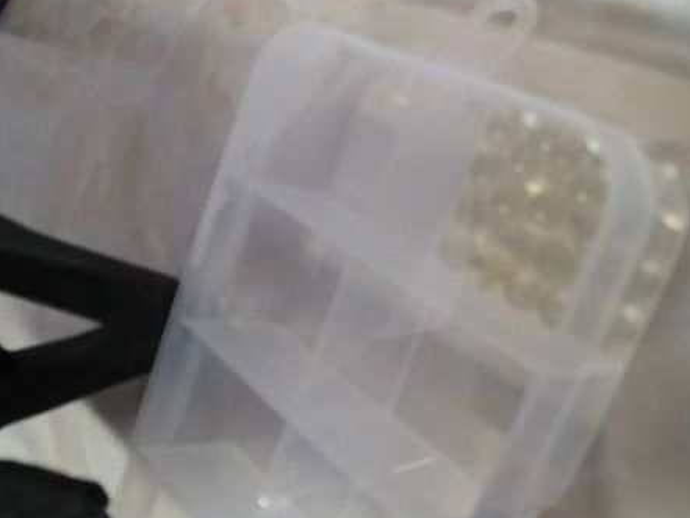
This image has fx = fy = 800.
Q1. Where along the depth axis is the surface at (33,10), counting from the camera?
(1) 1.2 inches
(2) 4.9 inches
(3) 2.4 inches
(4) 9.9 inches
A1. (4)

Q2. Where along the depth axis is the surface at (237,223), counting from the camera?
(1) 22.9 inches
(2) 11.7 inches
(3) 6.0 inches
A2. (3)

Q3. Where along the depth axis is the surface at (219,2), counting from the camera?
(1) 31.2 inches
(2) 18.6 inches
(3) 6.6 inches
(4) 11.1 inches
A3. (3)

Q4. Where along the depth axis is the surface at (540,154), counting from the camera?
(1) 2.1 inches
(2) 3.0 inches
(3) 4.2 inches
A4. (3)

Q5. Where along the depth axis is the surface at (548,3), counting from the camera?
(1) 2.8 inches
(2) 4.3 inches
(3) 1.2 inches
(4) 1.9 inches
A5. (2)

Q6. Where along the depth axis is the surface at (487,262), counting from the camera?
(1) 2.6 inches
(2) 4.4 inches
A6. (2)

